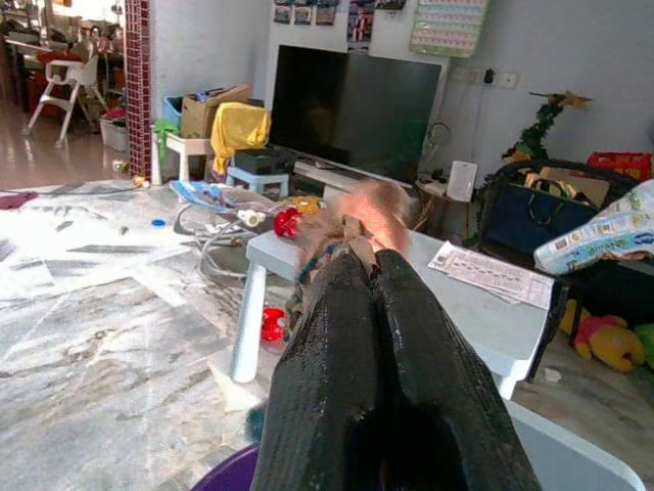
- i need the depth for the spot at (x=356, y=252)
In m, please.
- 0.103 m from the camera.
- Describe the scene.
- A cluttered home interior with a pale marbled floor, seen past a dark gripper reaching toward a small white table. A large television that is off stands against the far wall, with boxes, bags and toys around the room. A white high chair is visible in the area at the back left.
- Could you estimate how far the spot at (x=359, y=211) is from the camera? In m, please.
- 0.133 m or so.
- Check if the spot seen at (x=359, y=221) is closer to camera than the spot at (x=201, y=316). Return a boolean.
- true
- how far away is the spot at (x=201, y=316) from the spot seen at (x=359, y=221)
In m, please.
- It's about 1.433 m.
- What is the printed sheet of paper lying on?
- The printed sheet is lying on the white table.
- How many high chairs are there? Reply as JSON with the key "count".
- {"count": 1}
